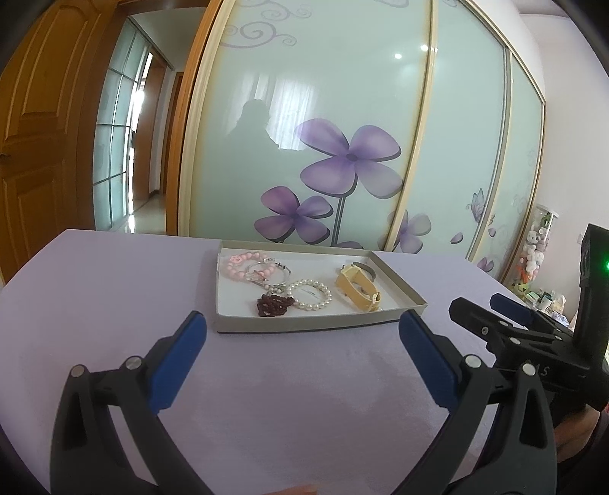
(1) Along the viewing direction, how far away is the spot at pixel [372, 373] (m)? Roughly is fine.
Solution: Depth: 0.22 m.
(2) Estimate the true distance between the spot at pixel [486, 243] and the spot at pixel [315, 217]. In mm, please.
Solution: Somewhere around 1322 mm.
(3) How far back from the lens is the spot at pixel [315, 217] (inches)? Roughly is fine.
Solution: Close to 33 in.
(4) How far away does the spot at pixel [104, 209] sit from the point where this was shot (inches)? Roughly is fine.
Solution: The spot at pixel [104, 209] sits about 62 in away.
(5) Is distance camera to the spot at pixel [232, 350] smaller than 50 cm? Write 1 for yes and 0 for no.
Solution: 1
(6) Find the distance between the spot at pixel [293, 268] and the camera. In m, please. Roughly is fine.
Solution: Roughly 0.39 m.
